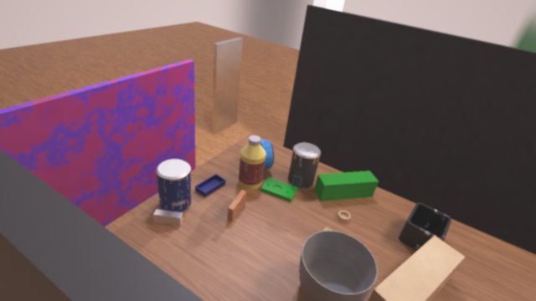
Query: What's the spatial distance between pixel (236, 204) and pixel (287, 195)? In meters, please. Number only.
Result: 0.155
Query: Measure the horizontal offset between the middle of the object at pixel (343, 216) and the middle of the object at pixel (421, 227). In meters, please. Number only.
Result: 0.187
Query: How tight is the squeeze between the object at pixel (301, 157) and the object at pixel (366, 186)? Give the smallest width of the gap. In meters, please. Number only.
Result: 0.012
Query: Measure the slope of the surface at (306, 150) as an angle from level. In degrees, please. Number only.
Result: 1
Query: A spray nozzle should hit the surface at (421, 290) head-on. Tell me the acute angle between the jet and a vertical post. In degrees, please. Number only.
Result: 0
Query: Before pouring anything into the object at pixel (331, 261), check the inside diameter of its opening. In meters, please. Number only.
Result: 0.133
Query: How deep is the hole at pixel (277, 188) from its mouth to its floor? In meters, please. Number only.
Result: 0.004
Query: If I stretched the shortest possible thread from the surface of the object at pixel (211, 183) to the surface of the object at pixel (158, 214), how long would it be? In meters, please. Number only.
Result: 0.091
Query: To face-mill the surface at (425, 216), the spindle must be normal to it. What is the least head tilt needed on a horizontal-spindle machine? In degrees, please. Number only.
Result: 0
